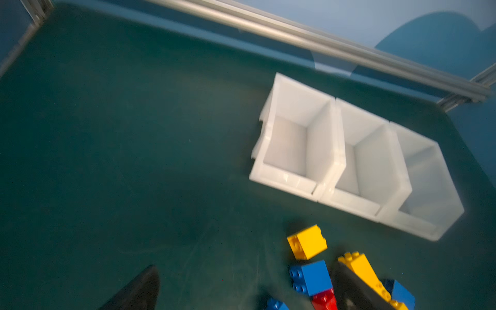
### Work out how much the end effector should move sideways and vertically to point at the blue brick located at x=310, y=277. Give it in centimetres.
right: 8.4 centimetres and down: 13.8 centimetres

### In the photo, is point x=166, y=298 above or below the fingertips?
below

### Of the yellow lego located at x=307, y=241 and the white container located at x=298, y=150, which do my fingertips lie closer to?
the yellow lego

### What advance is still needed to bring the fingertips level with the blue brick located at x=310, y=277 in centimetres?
roughly 7.4 centimetres

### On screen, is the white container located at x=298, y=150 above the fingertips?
yes

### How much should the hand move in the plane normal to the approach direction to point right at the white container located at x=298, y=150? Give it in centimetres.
right: 10.7 centimetres and down: 5.3 centimetres

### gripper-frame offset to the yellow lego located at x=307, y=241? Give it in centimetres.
right: 8.7 centimetres, down: 11.7 centimetres and forward: 10.7 centimetres

